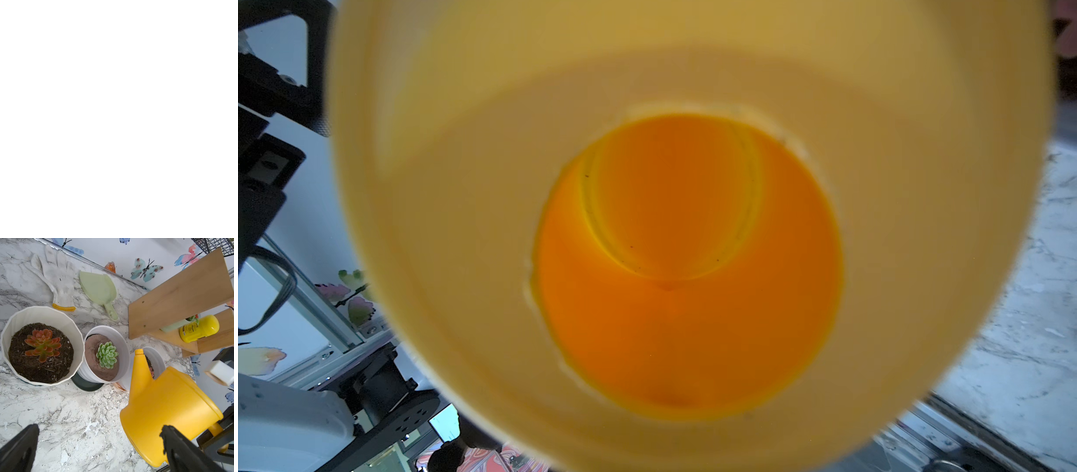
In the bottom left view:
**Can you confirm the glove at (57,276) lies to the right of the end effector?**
no

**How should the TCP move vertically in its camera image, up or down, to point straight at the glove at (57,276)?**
up

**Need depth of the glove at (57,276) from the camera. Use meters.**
0.412 meters

